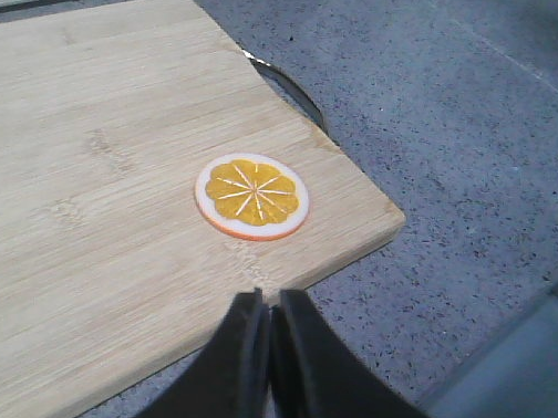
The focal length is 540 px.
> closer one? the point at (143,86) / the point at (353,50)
The point at (143,86).
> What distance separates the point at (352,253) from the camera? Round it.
0.27m.
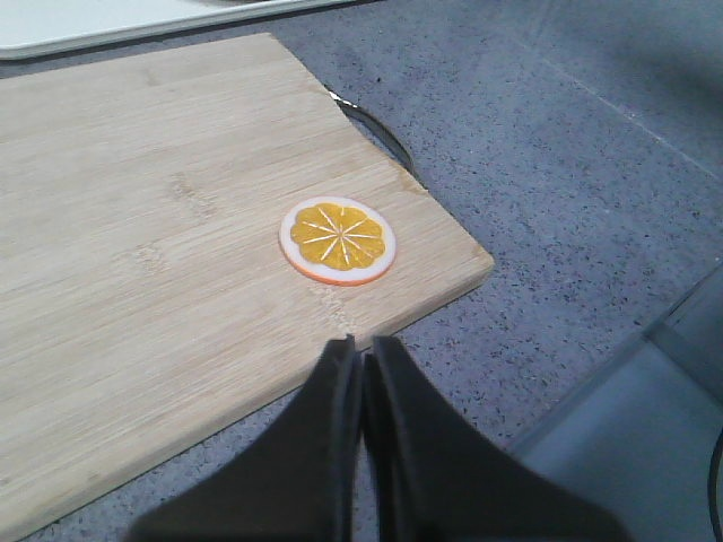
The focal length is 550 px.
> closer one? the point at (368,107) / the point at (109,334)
The point at (109,334).
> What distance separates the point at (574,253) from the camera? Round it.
0.32m.
